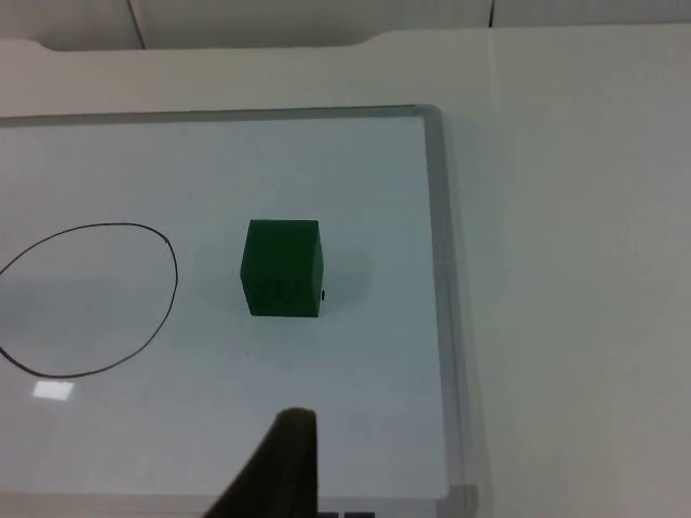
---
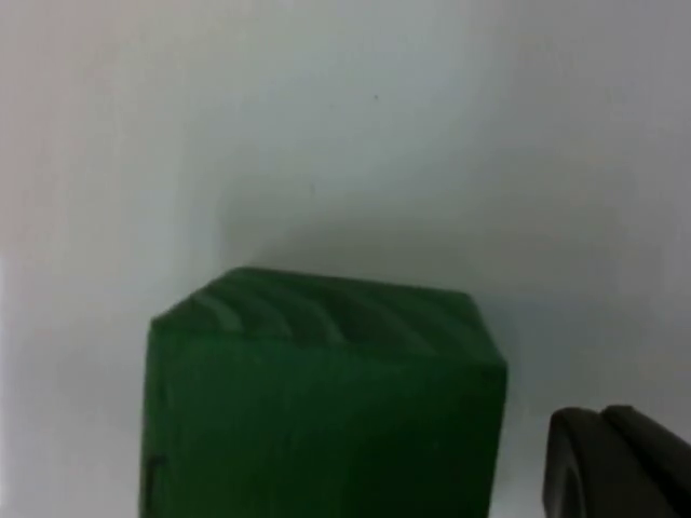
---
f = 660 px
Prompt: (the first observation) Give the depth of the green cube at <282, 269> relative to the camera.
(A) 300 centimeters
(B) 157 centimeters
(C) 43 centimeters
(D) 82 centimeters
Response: (C) 43 centimeters

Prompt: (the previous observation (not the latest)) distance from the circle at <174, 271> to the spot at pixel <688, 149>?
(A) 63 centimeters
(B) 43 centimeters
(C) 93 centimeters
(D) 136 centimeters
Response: (B) 43 centimeters

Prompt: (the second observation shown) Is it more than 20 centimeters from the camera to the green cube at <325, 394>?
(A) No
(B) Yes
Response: (A) No

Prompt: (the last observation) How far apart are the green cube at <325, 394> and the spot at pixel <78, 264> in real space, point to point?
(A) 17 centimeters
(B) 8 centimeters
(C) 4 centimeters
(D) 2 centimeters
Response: (B) 8 centimeters

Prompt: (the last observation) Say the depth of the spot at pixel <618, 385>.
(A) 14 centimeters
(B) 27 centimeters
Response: (A) 14 centimeters

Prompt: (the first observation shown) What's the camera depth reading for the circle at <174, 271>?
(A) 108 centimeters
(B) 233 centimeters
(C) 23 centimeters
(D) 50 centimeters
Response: (D) 50 centimeters

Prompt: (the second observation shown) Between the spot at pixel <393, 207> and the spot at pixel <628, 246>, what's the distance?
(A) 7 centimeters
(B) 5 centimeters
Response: (B) 5 centimeters

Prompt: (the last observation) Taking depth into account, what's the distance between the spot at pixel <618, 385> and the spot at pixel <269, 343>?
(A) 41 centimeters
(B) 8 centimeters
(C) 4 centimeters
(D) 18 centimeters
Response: (B) 8 centimeters

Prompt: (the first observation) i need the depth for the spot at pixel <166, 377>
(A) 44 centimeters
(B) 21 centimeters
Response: (A) 44 centimeters

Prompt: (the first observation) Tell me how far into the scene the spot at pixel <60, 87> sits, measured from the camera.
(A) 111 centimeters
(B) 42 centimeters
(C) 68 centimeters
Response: (C) 68 centimeters

